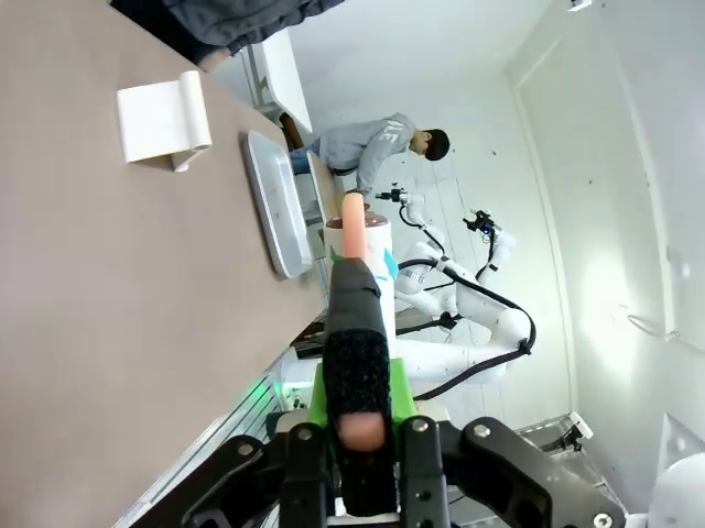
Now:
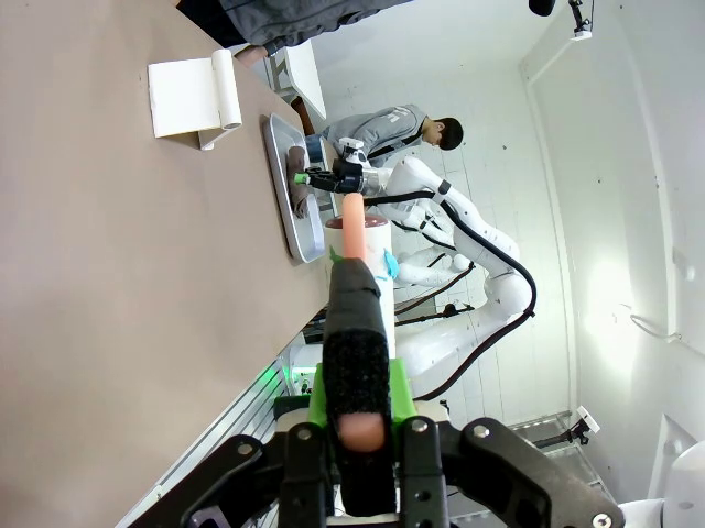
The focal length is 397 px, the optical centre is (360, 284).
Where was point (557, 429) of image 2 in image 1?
[560, 432]
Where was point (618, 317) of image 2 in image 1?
[616, 317]
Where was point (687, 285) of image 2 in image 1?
[683, 283]
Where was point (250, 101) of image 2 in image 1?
[227, 120]
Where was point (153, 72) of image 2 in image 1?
[122, 97]
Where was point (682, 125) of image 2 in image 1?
[670, 122]
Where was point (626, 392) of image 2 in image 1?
[626, 392]
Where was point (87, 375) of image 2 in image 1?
[62, 400]
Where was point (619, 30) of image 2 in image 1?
[603, 29]
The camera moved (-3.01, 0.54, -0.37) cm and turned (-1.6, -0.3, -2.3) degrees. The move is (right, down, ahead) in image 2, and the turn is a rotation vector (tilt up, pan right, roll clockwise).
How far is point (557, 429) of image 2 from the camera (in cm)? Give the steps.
Same point in image 1: (560, 432)
Lens distortion: too large to triangulate
Depth ≈ 396.4 cm
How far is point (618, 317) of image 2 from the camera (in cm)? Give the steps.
Same point in image 1: (616, 317)
Lens distortion: too large to triangulate
Depth ≈ 274.1 cm
